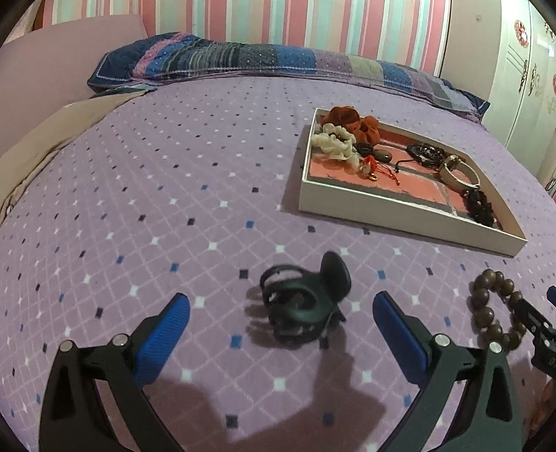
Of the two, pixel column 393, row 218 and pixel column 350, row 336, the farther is pixel column 393, row 218.
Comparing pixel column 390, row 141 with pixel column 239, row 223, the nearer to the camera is pixel column 239, row 223.
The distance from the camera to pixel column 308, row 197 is 20 centimetres.
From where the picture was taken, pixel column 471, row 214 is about 23 centimetres away.
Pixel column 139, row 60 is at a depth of 72 centimetres.
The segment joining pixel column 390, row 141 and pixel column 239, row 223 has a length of 32 centimetres.
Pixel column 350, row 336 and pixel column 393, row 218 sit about 12 centimetres from each other.
